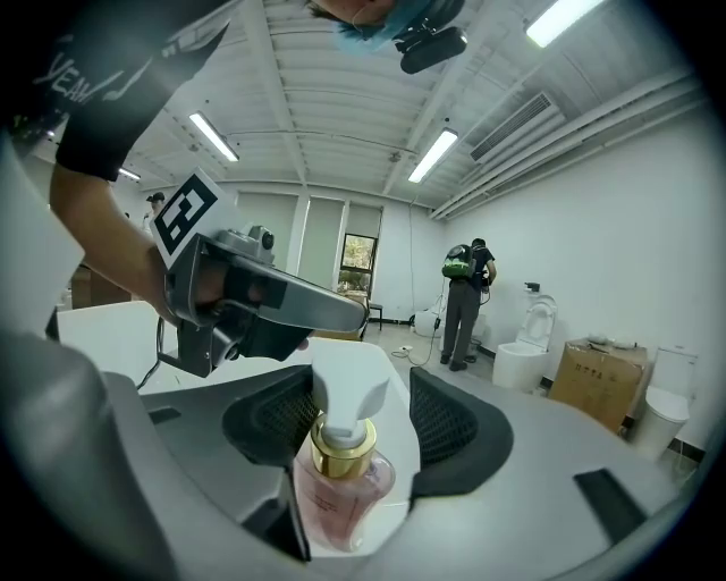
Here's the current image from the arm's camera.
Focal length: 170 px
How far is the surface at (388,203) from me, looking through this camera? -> 378 centimetres
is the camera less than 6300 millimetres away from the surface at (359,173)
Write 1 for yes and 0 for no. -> 1
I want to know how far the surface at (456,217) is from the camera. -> 346 centimetres
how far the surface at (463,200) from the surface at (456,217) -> 81 centimetres
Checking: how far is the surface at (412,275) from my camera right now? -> 391 centimetres
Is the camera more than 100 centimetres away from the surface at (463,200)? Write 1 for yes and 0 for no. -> 1
